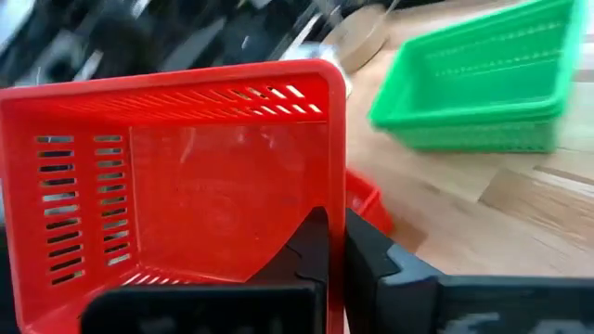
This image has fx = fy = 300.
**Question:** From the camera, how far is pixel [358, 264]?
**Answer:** 0.07 m, roughly.

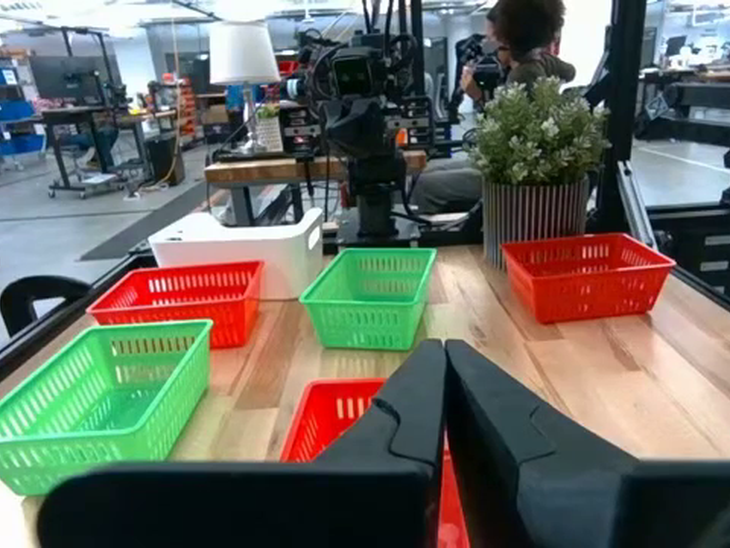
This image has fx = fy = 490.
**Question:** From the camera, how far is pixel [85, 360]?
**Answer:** 0.43 m, roughly.

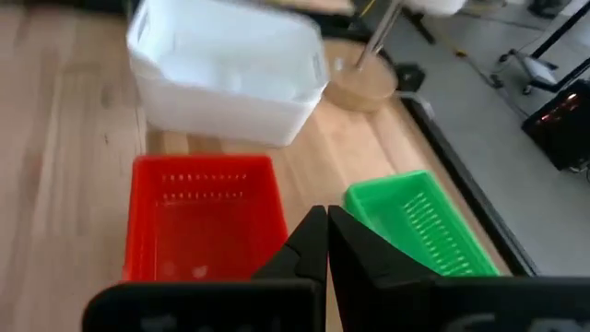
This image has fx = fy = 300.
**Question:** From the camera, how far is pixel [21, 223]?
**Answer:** 0.25 m, roughly.

